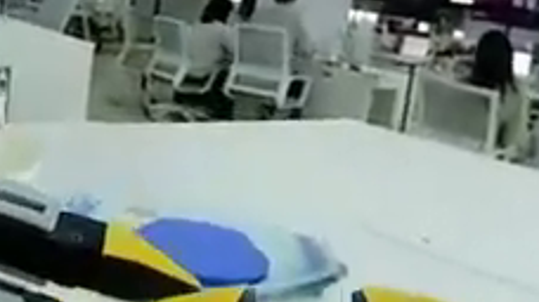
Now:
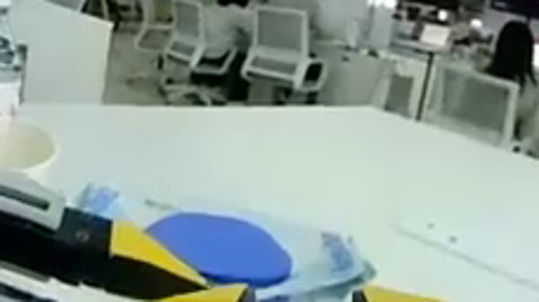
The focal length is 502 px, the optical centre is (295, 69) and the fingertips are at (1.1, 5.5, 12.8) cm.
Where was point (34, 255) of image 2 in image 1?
[30, 258]
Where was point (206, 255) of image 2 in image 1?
[192, 258]
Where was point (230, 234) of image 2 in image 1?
[211, 238]
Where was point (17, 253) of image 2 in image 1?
[14, 255]
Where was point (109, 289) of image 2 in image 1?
[104, 291]
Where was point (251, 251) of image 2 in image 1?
[232, 253]
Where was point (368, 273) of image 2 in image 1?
[341, 273]
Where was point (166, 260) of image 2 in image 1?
[160, 262]
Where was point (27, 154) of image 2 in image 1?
[18, 161]
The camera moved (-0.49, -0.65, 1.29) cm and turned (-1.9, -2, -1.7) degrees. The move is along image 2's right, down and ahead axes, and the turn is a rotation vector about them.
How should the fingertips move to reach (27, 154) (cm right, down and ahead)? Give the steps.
In image 1: (18, 161)
Lens distortion: too large to triangulate
Depth ≈ 27.6 cm
Right of the camera ≈ -16.6 cm
Down from the camera ≈ 5.3 cm
Offset = (right, down, depth) - fingertips = (-16.6, 5.3, 27.6) - (1.1, 5.5, 12.8) = (-17.7, -0.2, 14.8) cm
Would the fingertips close on that exact spot? no
